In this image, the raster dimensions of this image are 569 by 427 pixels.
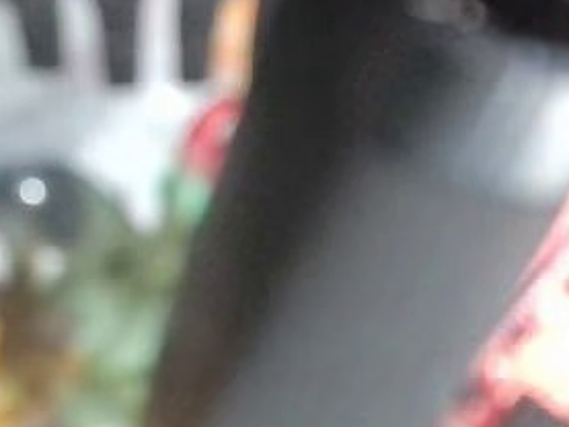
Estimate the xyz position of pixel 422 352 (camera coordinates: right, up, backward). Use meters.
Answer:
(0.013, -0.014, -0.070)

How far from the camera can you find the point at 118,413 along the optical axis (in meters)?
0.160

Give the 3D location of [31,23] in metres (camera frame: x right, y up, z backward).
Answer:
(-0.057, 0.043, -0.130)

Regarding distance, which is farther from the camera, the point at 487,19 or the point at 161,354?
the point at 161,354

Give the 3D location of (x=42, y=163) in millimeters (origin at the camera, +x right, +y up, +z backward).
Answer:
(-328, 66, -800)

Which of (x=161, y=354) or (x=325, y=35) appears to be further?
(x=161, y=354)

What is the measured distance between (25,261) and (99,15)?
0.238 feet

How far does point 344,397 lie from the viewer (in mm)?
74

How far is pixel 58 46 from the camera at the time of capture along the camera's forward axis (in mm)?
143

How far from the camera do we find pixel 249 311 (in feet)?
0.230

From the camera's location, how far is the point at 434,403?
7.7cm

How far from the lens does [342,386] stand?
73mm

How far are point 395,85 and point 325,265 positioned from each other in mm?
19

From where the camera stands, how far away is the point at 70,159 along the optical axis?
841mm

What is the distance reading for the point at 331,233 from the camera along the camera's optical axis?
6.1 centimetres

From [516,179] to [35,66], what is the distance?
0.131 m

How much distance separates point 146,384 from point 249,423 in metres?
0.023

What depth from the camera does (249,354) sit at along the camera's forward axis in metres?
0.073
